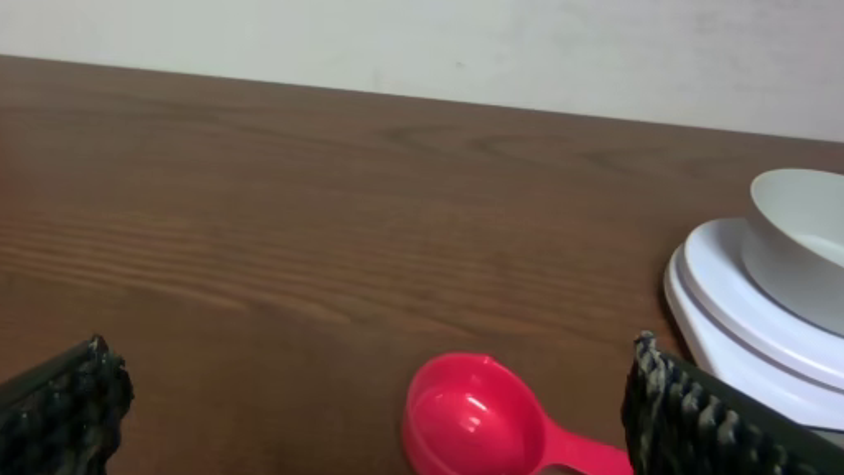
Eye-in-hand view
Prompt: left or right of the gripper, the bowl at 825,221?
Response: right

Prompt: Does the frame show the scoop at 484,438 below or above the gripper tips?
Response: Below.

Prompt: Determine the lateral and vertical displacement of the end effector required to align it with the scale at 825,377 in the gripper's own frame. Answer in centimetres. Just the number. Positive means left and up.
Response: -22.1, -12.7

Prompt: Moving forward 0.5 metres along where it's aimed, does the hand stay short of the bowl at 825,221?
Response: No.

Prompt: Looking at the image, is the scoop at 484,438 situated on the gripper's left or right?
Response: right

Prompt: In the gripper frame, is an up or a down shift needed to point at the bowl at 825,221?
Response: down

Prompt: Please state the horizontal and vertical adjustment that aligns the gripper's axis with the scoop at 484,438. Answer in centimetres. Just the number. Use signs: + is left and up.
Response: -4.9, -14.2

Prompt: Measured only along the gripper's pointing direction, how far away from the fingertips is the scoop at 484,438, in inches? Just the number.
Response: 4.0

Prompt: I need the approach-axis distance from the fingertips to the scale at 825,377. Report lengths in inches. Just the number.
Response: 4.9

